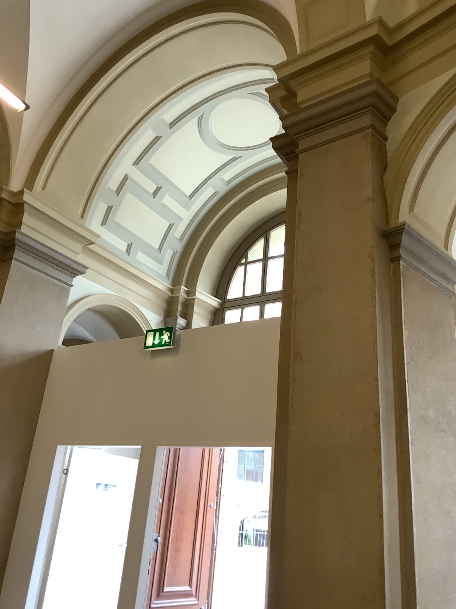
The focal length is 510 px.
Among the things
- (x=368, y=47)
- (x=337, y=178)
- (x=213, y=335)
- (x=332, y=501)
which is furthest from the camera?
(x=213, y=335)

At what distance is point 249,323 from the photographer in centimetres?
461

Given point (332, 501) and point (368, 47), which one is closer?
point (332, 501)

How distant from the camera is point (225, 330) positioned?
4.75 m

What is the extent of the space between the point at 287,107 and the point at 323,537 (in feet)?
9.74

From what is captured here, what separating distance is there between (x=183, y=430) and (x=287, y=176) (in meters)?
2.42

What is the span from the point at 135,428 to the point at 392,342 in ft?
9.46

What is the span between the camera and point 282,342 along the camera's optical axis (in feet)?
10.5

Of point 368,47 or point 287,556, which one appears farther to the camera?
point 368,47

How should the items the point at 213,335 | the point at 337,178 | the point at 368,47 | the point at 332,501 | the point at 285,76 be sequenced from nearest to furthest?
the point at 332,501 → the point at 337,178 → the point at 368,47 → the point at 285,76 → the point at 213,335

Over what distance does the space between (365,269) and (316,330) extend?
1.57 ft

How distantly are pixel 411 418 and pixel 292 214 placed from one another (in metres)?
1.54

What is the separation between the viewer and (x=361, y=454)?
2.66 meters

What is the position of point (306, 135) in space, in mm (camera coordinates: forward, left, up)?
(3650, -558, 1204)

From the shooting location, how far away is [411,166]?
3.31 m

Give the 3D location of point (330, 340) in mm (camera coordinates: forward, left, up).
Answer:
(3010, -602, -222)

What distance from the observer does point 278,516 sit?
2898mm

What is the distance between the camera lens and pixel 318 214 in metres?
3.40

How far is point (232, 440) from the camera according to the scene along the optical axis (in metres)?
4.26

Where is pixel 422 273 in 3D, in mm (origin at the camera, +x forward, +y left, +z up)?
(3232, -1238, 187)

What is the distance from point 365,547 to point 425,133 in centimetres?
250

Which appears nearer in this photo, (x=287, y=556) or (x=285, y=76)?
(x=287, y=556)

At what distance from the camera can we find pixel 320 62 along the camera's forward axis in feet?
12.4
